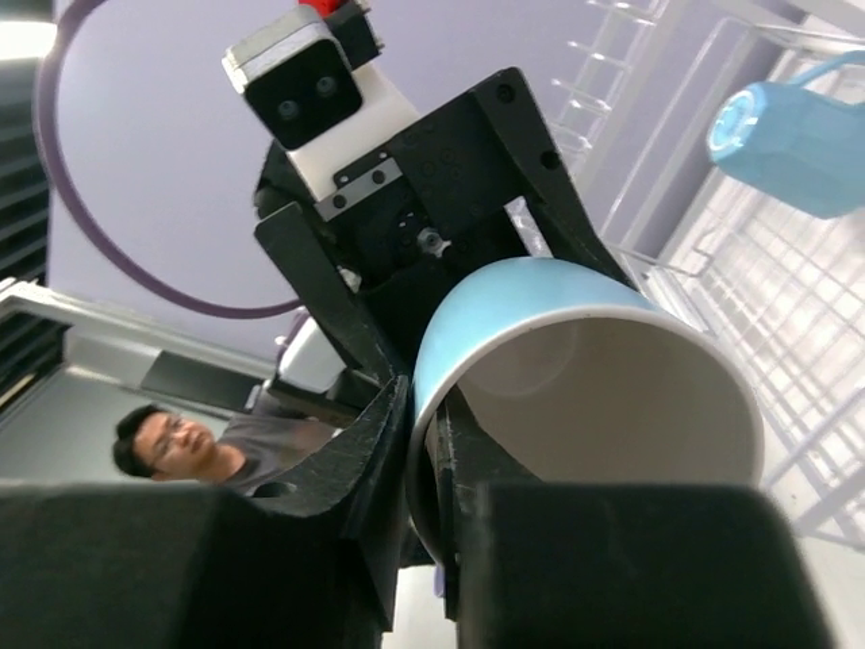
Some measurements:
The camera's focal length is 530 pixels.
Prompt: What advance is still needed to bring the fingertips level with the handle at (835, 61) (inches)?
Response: 12.5 inches

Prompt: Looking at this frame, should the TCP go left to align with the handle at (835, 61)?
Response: no

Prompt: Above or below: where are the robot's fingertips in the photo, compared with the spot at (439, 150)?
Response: below

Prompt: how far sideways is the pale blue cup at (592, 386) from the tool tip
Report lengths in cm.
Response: 6.0 centimeters right

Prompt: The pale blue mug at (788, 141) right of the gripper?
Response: yes

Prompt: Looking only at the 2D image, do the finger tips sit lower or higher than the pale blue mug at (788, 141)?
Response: lower

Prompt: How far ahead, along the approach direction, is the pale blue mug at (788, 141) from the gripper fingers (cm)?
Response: 26.6 centimeters

